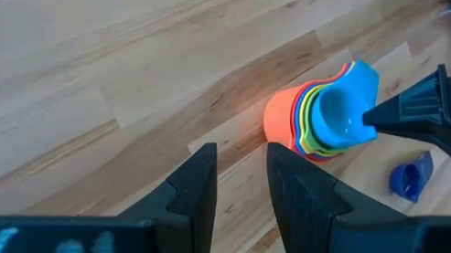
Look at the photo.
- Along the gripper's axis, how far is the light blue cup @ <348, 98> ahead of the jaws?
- 18.0 cm or so.
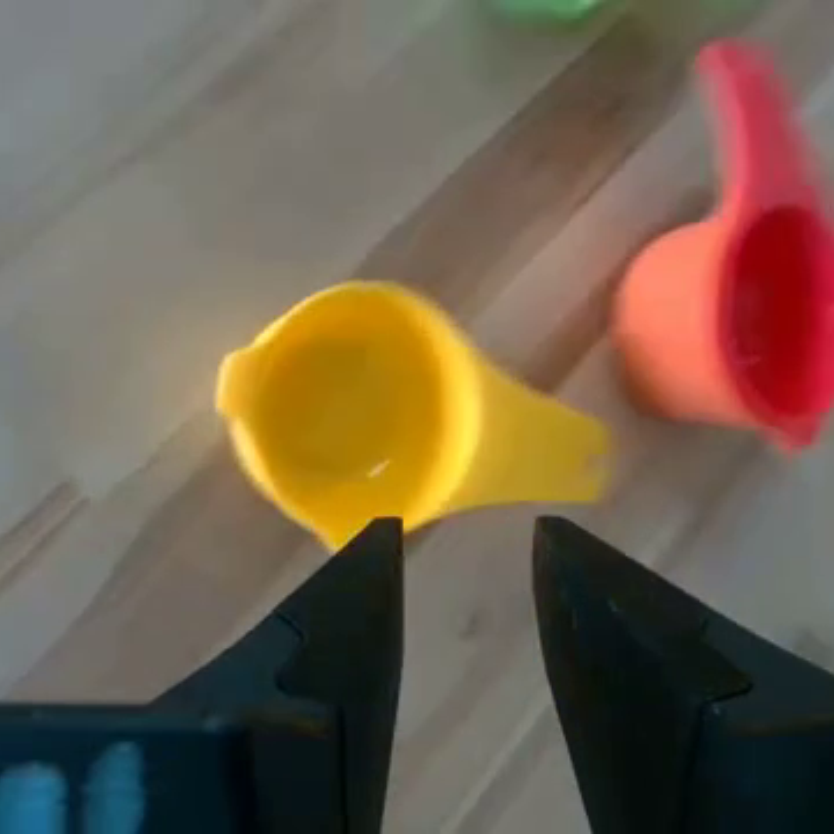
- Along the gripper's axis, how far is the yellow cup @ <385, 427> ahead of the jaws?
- 13.2 cm or so.
